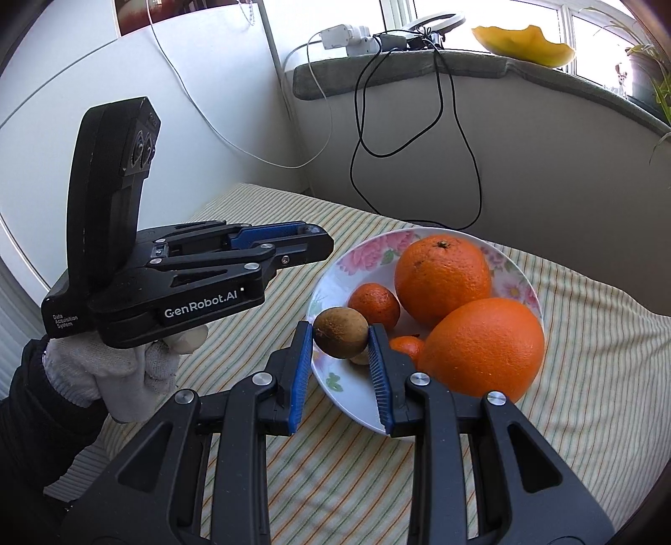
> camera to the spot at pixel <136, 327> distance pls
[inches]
3.0 in
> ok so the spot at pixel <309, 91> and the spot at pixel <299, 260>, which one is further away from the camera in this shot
the spot at pixel <309, 91>
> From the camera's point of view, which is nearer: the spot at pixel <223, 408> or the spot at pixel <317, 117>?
the spot at pixel <223, 408>
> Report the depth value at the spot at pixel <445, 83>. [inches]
11.5 in
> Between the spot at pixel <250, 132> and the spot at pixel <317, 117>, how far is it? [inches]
5.7 in
